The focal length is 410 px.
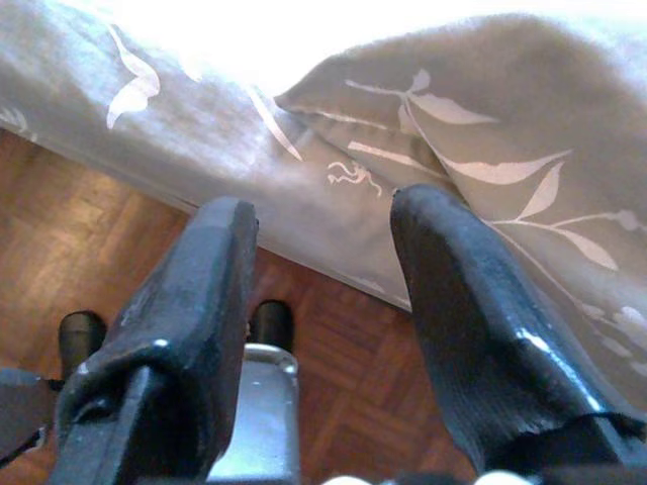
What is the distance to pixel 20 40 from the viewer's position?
0.26 m

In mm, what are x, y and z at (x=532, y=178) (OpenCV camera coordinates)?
(97, -26, 187)

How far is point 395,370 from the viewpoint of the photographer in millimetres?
700

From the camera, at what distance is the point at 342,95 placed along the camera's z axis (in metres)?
0.23

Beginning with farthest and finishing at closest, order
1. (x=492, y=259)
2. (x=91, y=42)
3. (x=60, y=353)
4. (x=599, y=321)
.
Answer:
(x=60, y=353) > (x=91, y=42) > (x=599, y=321) > (x=492, y=259)

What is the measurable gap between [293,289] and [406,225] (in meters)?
0.62

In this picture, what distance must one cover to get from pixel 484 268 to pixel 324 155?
0.664 ft

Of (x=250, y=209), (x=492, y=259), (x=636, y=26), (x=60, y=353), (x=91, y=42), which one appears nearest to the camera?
(x=492, y=259)

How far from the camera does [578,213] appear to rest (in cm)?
18.4

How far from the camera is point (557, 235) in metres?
0.19

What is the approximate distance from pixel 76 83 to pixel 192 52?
0.09 meters

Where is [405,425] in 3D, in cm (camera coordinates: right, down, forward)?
(14.5, 32.7, 69.6)

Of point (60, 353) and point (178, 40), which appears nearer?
point (178, 40)

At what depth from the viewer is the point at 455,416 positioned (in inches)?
2.72

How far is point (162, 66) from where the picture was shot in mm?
253

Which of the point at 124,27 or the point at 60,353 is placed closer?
the point at 124,27

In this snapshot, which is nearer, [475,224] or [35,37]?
[475,224]

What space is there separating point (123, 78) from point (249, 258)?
0.23 meters

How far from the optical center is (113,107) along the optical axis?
273mm

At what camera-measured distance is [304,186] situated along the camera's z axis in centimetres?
27.0

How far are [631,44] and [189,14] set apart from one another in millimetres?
224

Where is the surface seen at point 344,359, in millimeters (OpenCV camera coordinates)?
(39, 212, 697)

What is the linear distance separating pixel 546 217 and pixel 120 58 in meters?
0.26
